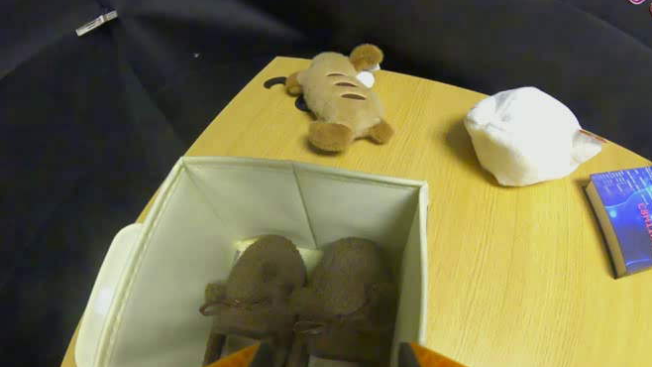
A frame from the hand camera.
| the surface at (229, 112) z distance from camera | 21.8 inches. |
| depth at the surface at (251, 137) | 19.7 inches. |
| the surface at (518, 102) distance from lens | 13.3 inches. |
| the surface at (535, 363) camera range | 9.6 inches. |
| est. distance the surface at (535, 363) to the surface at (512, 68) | 22.1 inches. |
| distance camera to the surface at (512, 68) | 20.1 inches. |
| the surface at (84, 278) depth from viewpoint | 25.8 inches. |
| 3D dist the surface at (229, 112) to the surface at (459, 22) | 17.8 inches. |
